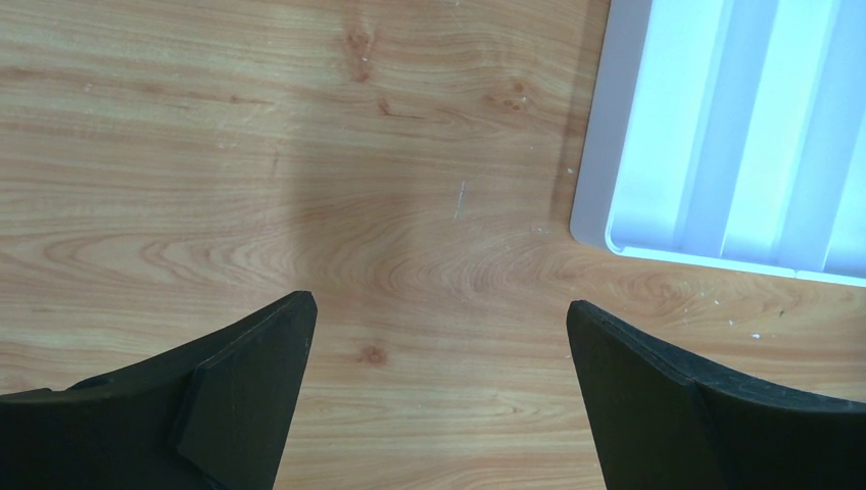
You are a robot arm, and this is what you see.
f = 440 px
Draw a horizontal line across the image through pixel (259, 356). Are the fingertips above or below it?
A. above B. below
A
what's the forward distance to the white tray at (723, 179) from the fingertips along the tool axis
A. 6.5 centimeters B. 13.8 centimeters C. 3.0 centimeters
B
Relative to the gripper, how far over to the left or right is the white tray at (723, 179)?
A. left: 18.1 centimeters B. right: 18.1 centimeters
B
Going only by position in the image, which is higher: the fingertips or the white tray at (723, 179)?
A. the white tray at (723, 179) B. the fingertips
A
